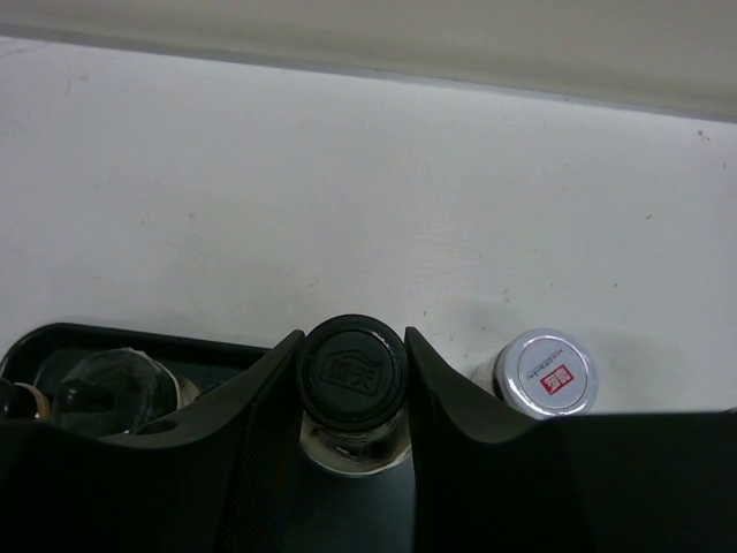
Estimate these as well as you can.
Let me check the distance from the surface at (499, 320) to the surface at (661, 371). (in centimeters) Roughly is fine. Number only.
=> 15
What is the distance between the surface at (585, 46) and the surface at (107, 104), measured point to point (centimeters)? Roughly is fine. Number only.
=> 51
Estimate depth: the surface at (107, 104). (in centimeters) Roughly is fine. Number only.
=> 47
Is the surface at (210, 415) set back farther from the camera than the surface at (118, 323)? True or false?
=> false
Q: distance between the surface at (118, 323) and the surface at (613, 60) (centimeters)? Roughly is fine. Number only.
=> 56
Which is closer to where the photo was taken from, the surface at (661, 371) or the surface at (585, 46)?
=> surface at (661, 371)
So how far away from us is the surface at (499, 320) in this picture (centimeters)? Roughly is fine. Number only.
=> 40
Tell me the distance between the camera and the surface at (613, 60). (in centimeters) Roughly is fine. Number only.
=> 49
